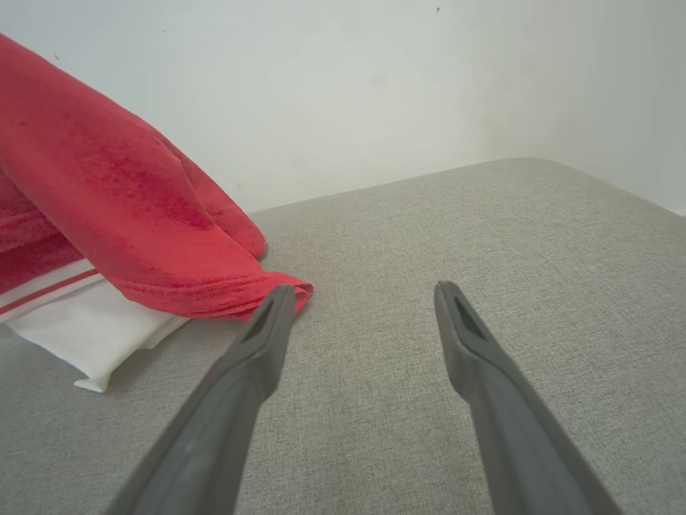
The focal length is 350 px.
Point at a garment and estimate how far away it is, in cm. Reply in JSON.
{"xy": [60, 188], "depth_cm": 20.0}
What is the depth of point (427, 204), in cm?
39.0
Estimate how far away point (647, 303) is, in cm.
22.7
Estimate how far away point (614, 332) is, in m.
0.213
